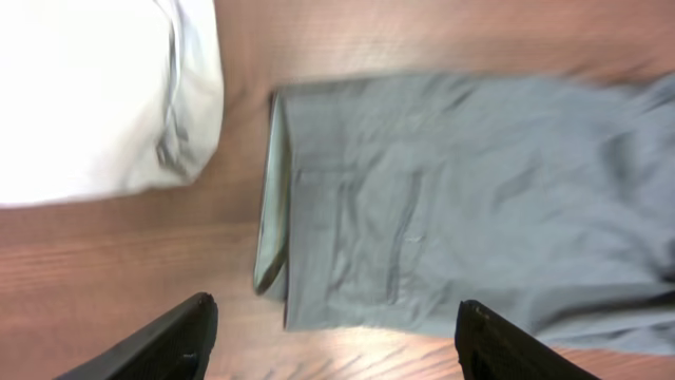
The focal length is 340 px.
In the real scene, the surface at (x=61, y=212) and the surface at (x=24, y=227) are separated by 3.4 centimeters, point to point.
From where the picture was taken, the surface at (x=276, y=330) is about 35.1 centimeters away.
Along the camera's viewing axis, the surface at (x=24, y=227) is 29.7 centimeters out.
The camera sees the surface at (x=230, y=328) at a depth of 34.3 centimeters.
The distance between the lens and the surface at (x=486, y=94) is 33.0 centimeters.
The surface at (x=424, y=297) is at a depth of 36.7 centimeters.
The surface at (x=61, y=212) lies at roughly 29.8 centimeters from the camera.
